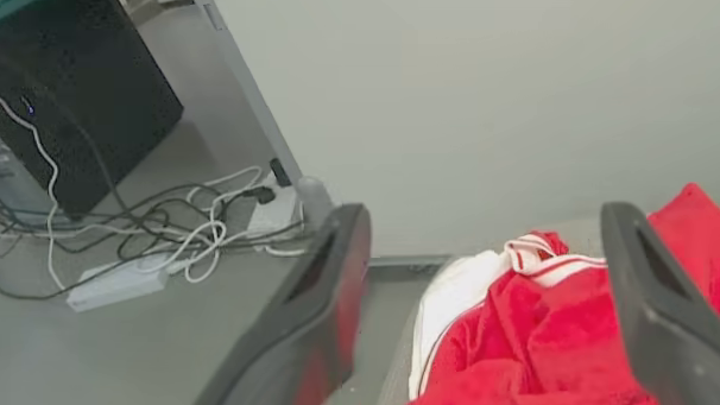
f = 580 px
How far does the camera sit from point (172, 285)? 1175 millimeters.
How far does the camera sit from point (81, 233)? 1444 millimeters.
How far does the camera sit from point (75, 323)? 1189 millimeters.
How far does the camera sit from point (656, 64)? 567 millimeters.
